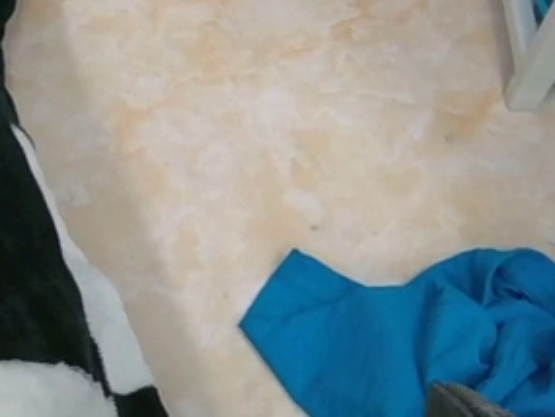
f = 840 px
What distance is there between the surface at 256,351 and the surface at 326,375? Report lengths in centimetres. Just the number. 3.8
Depth reading at the surface at 182,61? Report lengths in centimetres. Just the number. 51.6
What is the Euclidean distance between the surface at 137,379 and the surface at 182,61? Report lengths in centimetres. Just the number. 22.6
Camera distance of the surface at 80,353? Report lengths in centimetres. Just the number. 30.6
